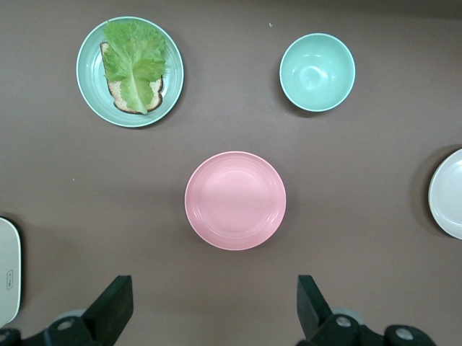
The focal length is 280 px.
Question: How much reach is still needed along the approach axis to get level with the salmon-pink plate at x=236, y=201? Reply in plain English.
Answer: Something like 402mm.

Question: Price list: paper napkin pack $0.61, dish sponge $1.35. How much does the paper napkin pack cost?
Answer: The paper napkin pack costs $0.61.

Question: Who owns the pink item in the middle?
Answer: Can't tell from the photo.

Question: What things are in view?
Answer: Plates, a bowl, bread, lettuce, black gripper parts, a white object at the left edge

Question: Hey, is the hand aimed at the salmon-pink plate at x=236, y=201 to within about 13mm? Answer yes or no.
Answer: no

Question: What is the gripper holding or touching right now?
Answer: The gripper isn't holding or touching anything.

